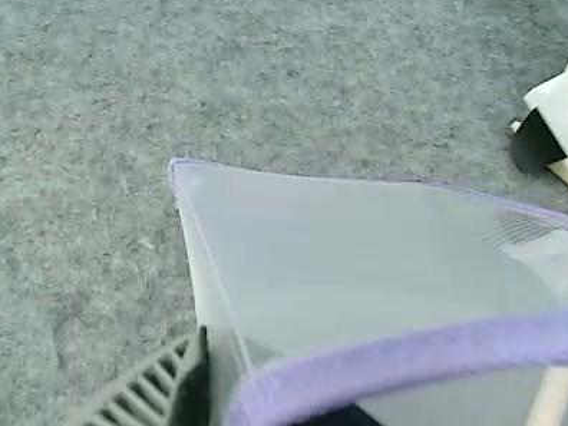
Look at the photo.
What's the 3D distance pixel (x=244, y=149) to pixel (x=274, y=111), in inches? -> 1.1 inches
For pixel (x=461, y=65) and pixel (x=187, y=281), which is farther from the camera? -> Pixel (x=461, y=65)
Could you check if pixel (x=274, y=111) is closer to the camera than 6 inches? Yes or no? -> No
how far away is pixel (x=468, y=192) from the camera in this shot
I need it in inches. -> 12.4 inches
what depth is pixel (x=244, y=149) at
I need it in inches. -> 12.5 inches
Q: distance between pixel (x=187, y=281) and pixel (x=468, y=192), in inches? -> 5.5 inches
how far away is pixel (x=535, y=112) from pixel (x=68, y=278)
I need it in inches. -> 8.9 inches
How far away does pixel (x=535, y=112) sit from the point where this was shot, in inches? -> 12.2 inches
